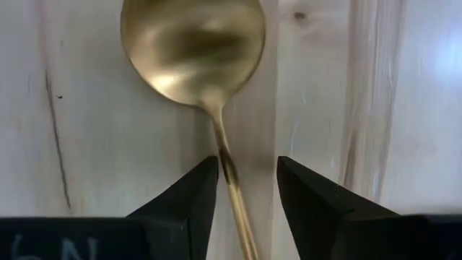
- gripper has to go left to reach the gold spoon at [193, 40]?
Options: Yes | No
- Yes
